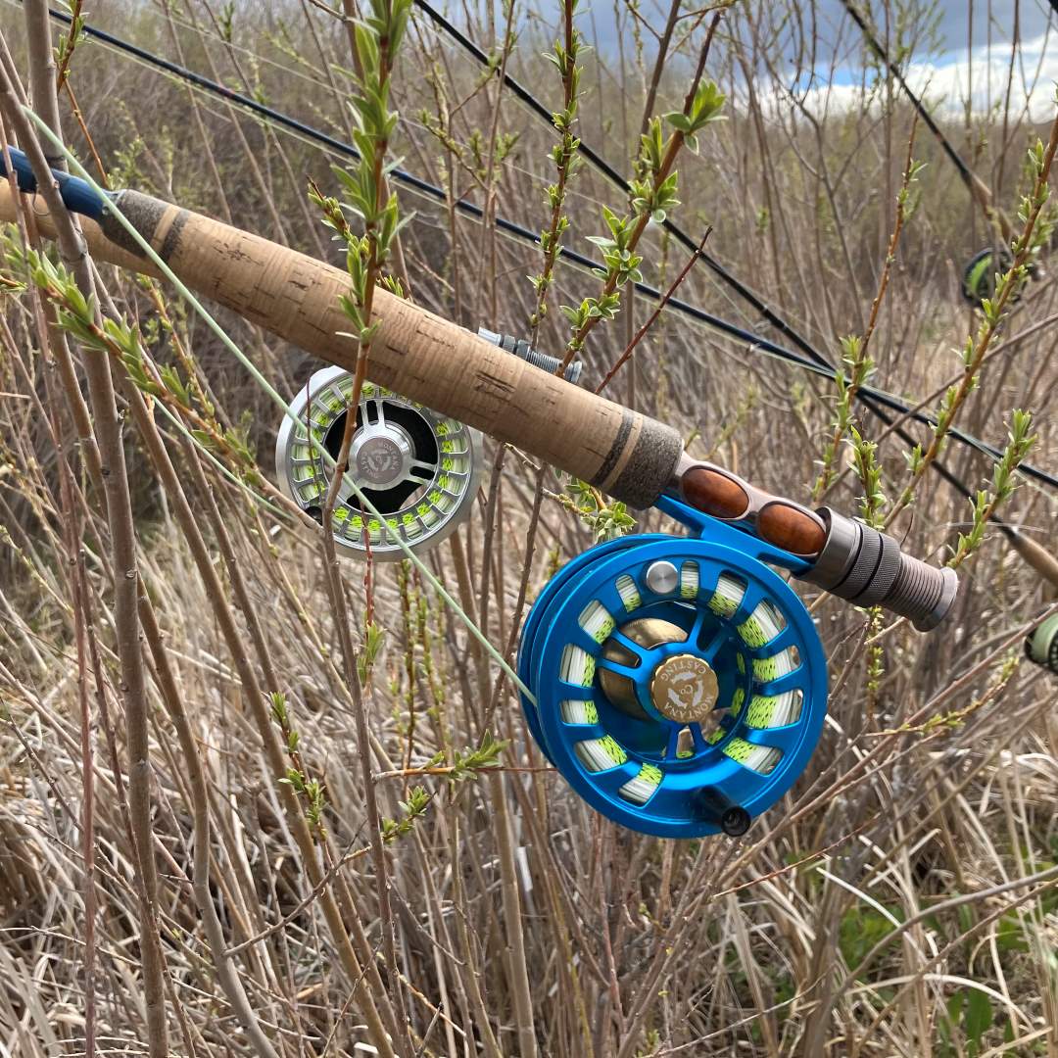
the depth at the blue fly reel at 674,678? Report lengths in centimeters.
Looks like 56.0 cm.
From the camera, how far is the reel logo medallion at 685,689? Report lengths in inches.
Approximately 22.0 in.
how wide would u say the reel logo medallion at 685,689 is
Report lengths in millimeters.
Around 22 mm, I'd say.
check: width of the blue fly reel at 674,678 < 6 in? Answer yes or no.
Yes.
